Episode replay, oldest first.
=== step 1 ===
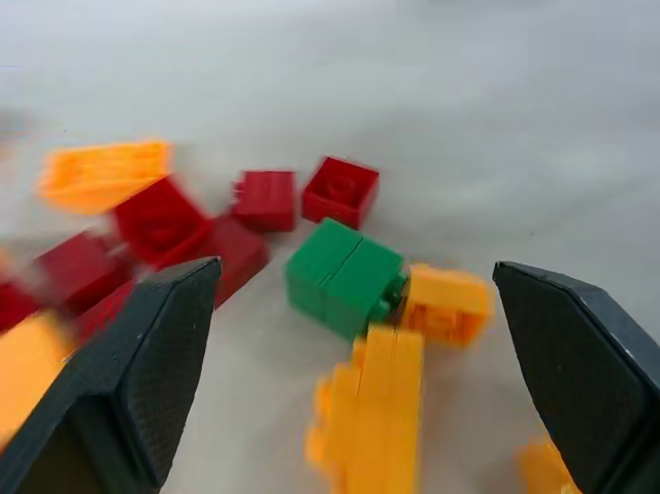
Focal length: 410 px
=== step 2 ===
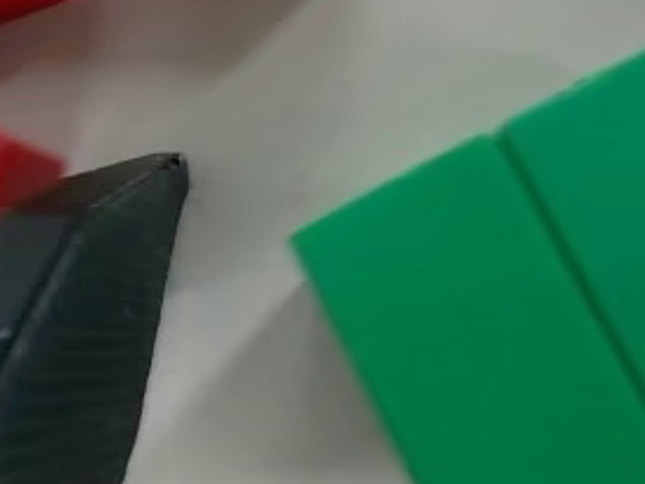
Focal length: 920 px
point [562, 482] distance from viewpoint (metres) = 0.074
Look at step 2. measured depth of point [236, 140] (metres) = 0.109
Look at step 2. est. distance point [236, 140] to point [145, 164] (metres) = 0.021
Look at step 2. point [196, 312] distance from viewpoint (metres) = 0.109
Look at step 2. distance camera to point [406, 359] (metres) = 0.077
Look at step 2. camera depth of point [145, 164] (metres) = 0.090
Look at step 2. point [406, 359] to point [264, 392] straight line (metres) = 0.033
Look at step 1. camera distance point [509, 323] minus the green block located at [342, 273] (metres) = -0.060
